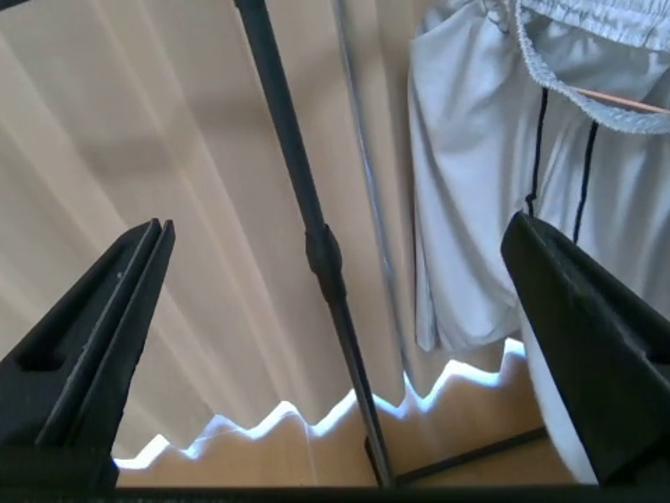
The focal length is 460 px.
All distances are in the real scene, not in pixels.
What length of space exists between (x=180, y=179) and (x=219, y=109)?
10.6cm

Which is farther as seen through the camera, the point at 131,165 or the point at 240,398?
the point at 240,398

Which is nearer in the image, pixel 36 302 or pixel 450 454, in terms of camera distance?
pixel 36 302

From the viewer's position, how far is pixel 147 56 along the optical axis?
46.6 centimetres

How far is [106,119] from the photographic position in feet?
1.655

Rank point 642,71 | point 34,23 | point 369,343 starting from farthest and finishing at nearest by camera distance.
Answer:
point 369,343, point 34,23, point 642,71

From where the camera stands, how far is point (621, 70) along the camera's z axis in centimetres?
31.0

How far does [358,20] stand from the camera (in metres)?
0.479

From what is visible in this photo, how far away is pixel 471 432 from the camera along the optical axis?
1.037m

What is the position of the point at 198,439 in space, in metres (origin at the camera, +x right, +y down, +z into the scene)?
(-0.326, 0.450, 1.055)

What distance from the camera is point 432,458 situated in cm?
101.7

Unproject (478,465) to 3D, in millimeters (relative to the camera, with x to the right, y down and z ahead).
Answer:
(309, 464, 989)

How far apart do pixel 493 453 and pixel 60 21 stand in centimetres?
108.1

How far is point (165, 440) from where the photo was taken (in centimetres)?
103.4

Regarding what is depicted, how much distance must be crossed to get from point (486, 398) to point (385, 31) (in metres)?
0.879

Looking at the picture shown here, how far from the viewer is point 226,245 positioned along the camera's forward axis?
65.8 cm

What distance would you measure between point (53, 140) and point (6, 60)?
0.313ft

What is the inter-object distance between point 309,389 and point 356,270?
360mm

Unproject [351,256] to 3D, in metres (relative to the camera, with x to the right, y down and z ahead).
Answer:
(0.025, 0.007, 0.731)

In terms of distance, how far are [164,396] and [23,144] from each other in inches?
23.05

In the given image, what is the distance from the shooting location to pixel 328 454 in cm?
103.5

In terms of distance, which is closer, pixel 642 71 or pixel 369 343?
pixel 642 71

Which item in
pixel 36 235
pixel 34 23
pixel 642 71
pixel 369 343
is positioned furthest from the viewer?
pixel 369 343
